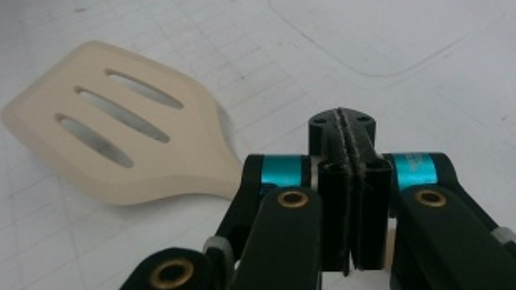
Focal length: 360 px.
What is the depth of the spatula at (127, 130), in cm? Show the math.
Actual size ~ 7.8 cm
Endpoints: (98, 197), (158, 63)
Apparent size = sqrt((158 - 98)**2 + (197 - 63)**2) = 147 px
Depth = focal length * actual size / apparent size = 360 * 7.8 / 147 = 19.1 cm
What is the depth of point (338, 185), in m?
0.074
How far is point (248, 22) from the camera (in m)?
0.276
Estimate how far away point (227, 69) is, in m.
0.243
